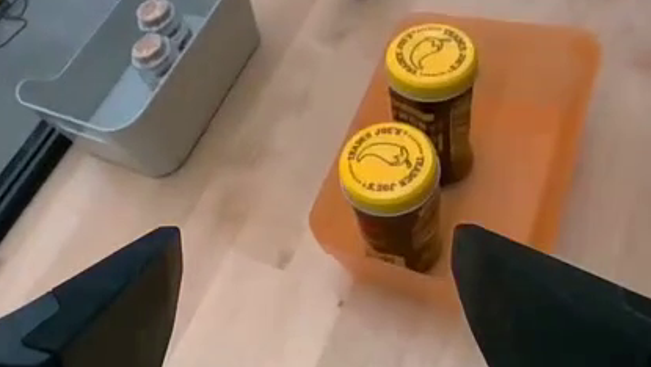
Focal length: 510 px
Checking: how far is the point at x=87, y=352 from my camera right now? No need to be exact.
About 6 cm from the camera.
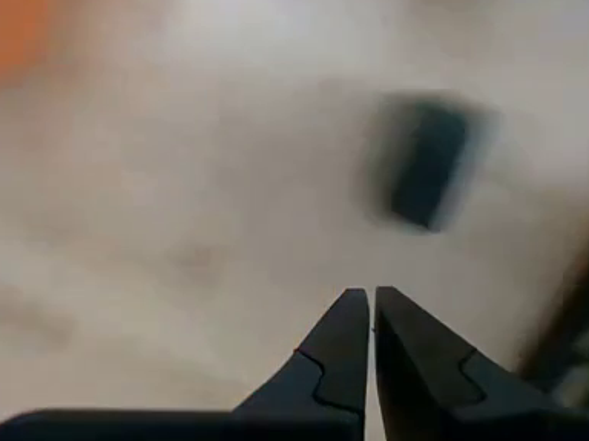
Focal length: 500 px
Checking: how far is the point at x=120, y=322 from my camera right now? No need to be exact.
About 33 cm from the camera.
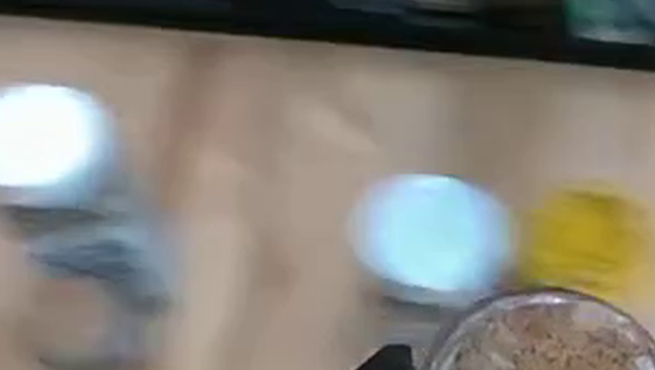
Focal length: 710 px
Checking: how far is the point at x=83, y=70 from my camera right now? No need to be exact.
About 43 cm from the camera.
